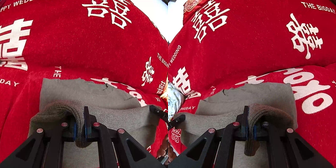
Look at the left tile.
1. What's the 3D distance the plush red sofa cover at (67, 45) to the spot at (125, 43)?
269 millimeters
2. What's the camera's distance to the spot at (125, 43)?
310 millimeters
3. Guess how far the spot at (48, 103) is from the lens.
205 millimeters
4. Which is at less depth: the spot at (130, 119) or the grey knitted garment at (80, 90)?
the spot at (130, 119)
